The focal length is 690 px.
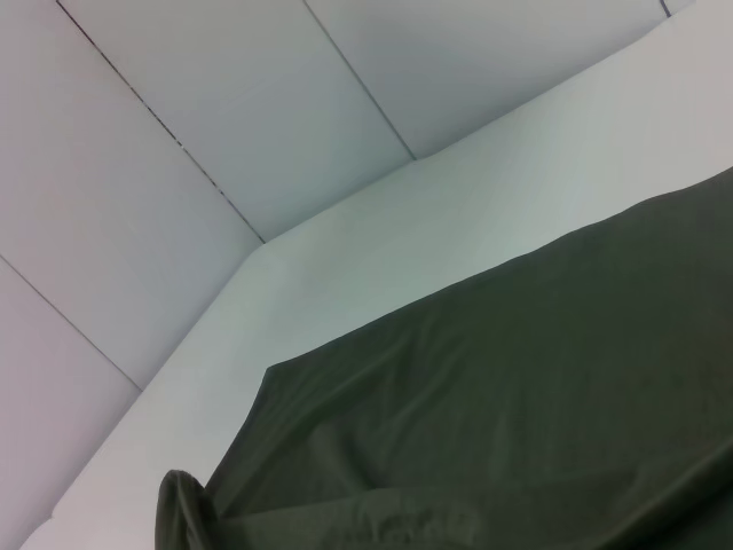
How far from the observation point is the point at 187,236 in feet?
3.97

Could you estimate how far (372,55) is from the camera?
0.99 metres

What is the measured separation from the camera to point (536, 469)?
1.289 ft

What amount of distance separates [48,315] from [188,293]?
239 millimetres

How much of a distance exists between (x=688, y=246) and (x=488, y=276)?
0.19 m

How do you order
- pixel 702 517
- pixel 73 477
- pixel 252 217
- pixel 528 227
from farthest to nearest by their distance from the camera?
pixel 252 217
pixel 73 477
pixel 528 227
pixel 702 517

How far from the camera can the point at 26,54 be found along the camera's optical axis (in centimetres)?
107.6

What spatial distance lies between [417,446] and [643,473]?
176 mm

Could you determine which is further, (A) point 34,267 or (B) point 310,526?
(A) point 34,267

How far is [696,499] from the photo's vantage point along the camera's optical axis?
1.017ft

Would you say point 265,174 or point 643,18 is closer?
point 643,18

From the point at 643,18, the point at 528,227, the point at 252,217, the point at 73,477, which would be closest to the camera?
the point at 528,227

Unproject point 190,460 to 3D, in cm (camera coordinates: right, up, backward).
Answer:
(-19.3, -19.2, -73.7)

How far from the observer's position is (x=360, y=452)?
1.723 feet

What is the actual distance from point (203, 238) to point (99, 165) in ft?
0.69

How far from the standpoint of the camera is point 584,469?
370mm

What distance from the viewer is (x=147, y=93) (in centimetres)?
119.6

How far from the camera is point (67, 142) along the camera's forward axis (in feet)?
3.58

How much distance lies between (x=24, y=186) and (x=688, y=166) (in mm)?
893

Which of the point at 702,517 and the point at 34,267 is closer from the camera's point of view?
the point at 702,517

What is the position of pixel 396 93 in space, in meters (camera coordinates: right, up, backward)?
(0.034, 0.269, -1.010)

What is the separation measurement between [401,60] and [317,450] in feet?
2.00

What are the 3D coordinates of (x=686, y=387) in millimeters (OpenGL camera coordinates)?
(165, -58, -370)
